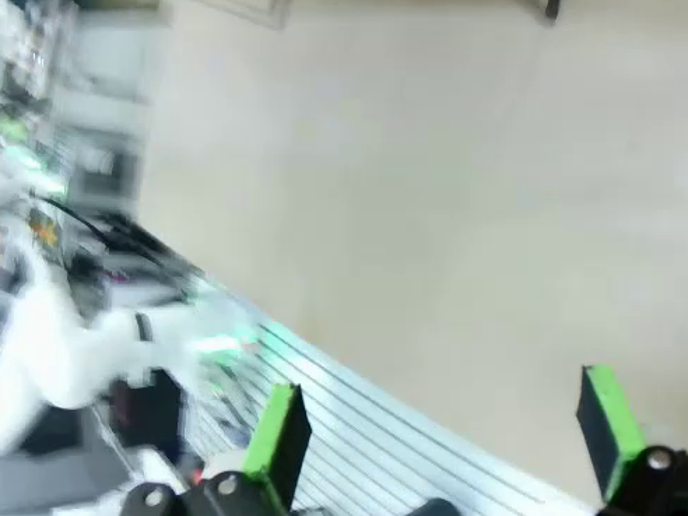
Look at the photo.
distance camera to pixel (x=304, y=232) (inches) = 23.2
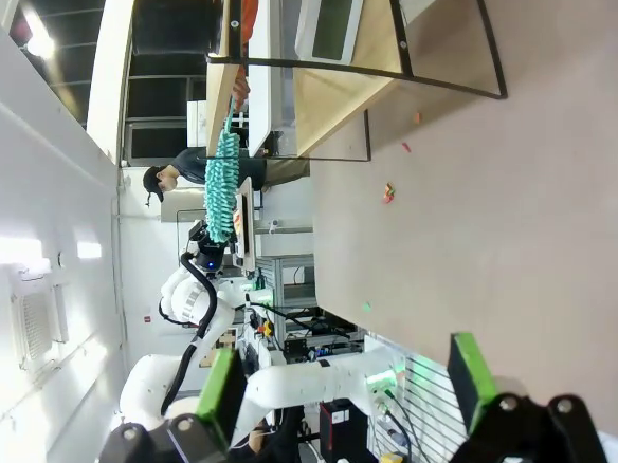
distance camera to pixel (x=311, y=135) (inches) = 25.4
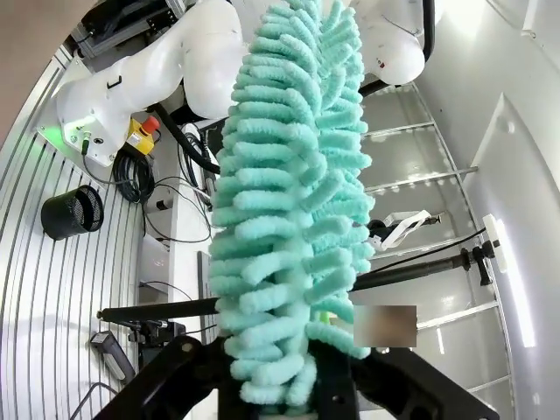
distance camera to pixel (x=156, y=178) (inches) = 33.5
